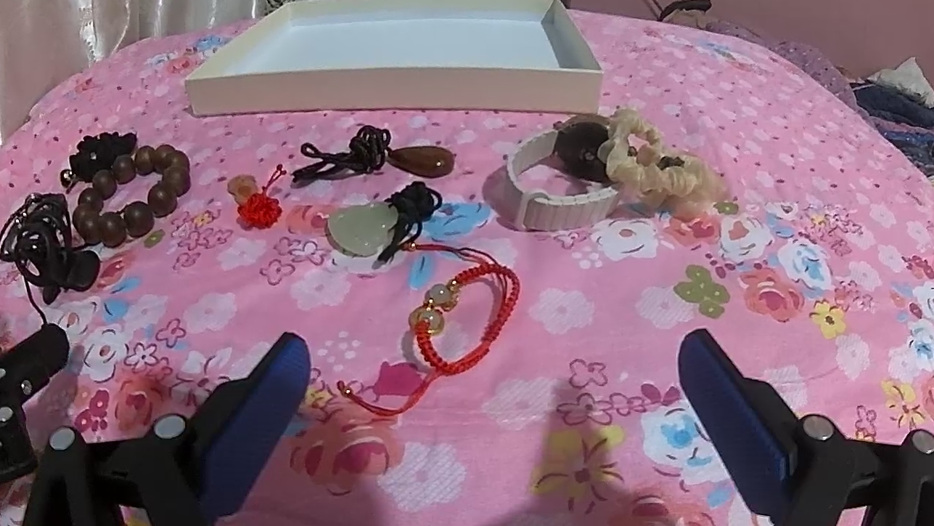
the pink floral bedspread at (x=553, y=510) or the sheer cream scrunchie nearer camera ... The pink floral bedspread
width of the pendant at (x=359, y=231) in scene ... 0.03 meters
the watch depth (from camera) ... 0.21 meters
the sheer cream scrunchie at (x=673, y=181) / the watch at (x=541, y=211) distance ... 0.07 meters
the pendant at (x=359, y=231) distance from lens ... 0.21 meters
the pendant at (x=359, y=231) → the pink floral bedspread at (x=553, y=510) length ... 0.15 meters
